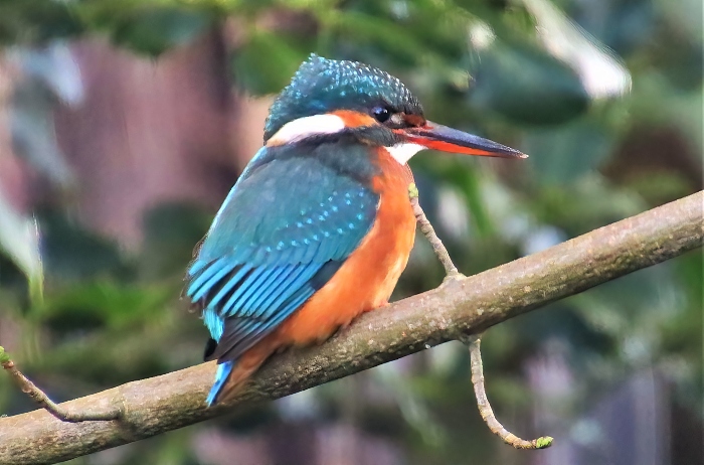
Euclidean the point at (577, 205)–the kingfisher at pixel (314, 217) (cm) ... 17.3
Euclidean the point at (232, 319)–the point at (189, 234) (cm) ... 15.1
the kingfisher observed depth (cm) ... 42.4
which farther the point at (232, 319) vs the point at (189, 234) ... point at (189, 234)
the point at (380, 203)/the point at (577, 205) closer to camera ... point at (380, 203)
